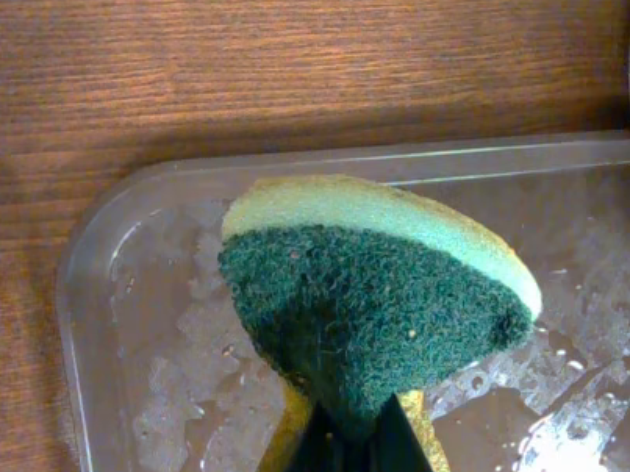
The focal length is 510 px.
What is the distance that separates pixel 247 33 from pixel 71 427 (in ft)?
0.561

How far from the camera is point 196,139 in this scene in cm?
20.7

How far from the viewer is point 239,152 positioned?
0.688 ft

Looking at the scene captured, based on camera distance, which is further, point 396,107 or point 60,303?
point 396,107

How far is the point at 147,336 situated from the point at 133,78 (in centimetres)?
10.1

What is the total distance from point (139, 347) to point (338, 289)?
149 millimetres

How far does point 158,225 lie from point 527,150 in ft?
0.528

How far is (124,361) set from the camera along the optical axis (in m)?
0.206

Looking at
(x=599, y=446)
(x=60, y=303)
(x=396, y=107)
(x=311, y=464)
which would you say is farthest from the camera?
(x=599, y=446)

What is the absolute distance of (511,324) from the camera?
0.084 meters

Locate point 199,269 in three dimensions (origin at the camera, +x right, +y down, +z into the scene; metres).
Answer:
(-0.046, 0.013, 0.208)

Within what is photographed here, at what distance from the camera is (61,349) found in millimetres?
189

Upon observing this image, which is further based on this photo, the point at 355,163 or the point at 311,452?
the point at 355,163

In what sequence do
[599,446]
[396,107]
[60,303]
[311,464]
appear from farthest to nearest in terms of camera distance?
[599,446], [396,107], [60,303], [311,464]

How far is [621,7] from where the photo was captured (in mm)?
231

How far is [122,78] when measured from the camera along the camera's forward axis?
20.3cm

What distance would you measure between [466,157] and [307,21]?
8.8cm

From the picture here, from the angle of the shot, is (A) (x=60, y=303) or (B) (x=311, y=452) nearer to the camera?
(B) (x=311, y=452)

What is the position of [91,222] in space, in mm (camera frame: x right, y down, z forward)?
(-81, -5, 192)

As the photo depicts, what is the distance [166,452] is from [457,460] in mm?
128

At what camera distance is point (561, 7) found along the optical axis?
0.227 metres

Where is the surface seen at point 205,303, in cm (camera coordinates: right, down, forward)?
(-4.3, 2.7, 20.9)

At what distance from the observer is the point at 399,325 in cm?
8.1
